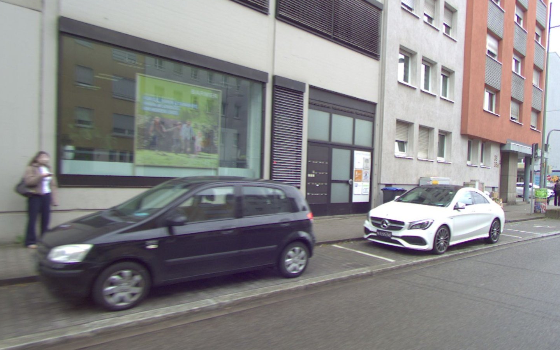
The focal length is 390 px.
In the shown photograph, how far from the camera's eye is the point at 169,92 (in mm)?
9158

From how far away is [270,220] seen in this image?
5536 mm

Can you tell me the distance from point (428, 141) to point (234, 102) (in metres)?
8.56

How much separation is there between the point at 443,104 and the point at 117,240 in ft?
52.0

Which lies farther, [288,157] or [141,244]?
[288,157]

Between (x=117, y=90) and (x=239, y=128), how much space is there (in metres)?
4.00

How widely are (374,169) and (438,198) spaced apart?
425 cm

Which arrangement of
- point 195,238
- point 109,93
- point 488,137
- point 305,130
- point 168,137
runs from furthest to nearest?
point 488,137
point 109,93
point 305,130
point 168,137
point 195,238

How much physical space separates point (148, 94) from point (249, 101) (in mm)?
3034

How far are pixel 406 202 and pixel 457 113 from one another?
36.3 feet

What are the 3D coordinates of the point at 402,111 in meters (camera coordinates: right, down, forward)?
(4.74, -2.37, 14.74)

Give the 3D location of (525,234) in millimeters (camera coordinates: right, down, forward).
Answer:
(7313, 1714, 10936)

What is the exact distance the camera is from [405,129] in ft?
50.3

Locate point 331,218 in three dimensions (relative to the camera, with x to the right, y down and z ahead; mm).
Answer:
(1669, 1368, 12375)

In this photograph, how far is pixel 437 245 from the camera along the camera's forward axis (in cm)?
774

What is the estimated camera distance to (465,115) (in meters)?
18.0

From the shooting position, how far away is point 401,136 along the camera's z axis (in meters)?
15.2

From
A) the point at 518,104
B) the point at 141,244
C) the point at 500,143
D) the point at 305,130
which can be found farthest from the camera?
the point at 518,104

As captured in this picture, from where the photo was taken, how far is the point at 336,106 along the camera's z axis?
501 inches

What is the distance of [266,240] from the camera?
534 centimetres

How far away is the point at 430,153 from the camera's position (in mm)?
16599

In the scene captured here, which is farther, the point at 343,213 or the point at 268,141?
the point at 343,213

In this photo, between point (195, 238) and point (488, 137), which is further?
point (488, 137)
